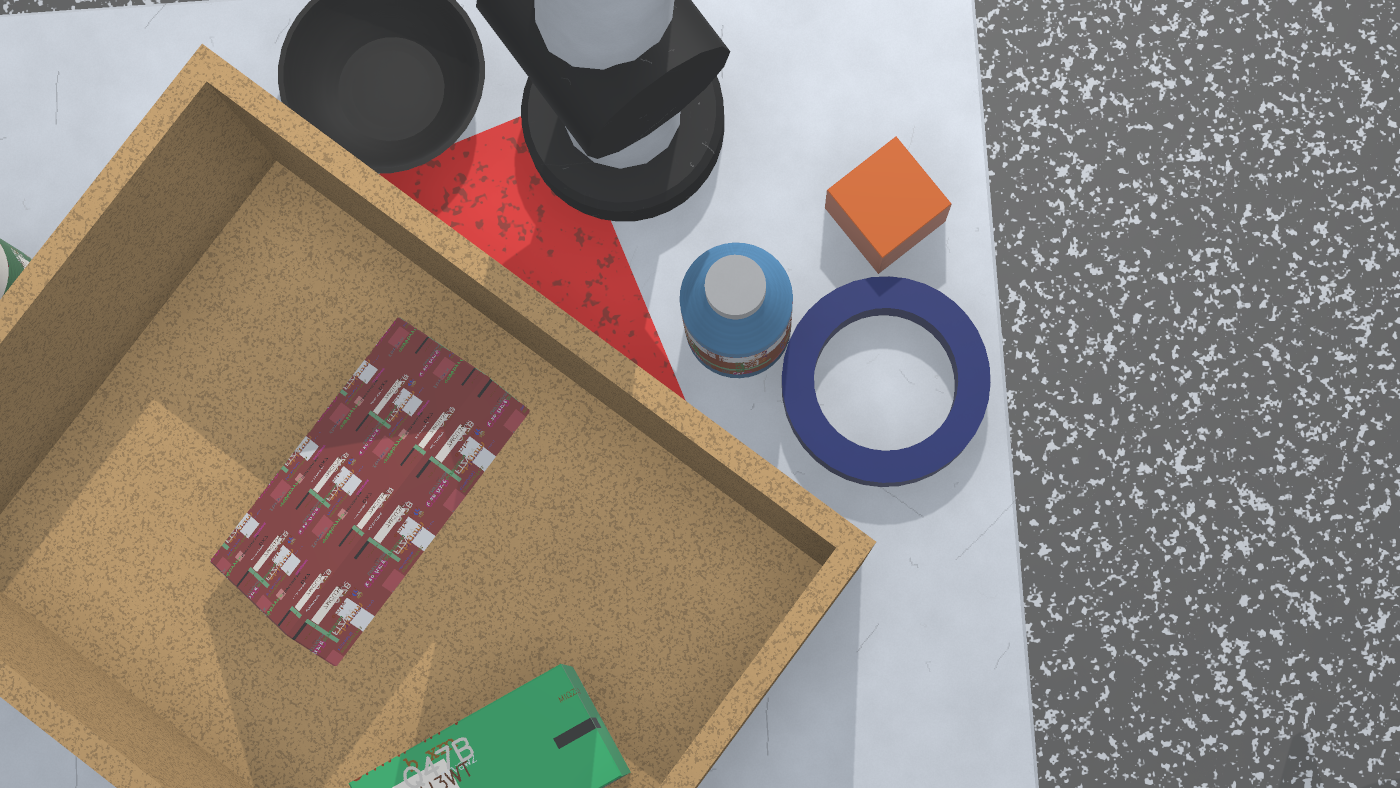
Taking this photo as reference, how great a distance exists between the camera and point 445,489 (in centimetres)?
121.9

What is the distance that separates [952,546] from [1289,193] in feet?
2.55

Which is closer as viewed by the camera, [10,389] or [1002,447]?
[10,389]

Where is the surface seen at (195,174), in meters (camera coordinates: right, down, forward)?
(-0.256, -0.111, 1.225)

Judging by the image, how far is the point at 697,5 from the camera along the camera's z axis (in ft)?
4.37

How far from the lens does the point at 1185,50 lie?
1.96 meters

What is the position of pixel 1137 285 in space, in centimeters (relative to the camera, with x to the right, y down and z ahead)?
(35.1, -8.7, 193.8)

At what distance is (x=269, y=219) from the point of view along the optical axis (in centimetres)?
131.8

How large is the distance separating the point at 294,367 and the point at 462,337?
0.09m

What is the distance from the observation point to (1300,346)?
75.92 inches

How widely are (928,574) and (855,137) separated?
0.24 m

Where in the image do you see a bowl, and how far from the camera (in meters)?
(384, 76), 1.325 meters

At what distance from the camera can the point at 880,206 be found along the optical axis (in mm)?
1266

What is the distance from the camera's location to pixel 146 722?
48.63 inches

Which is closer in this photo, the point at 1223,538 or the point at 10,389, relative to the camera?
the point at 10,389

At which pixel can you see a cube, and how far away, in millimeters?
(887, 205), 1265 millimeters

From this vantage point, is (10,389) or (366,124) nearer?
(10,389)

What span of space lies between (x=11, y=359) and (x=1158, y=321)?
1038 millimetres

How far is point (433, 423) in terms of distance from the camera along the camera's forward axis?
1.21 m
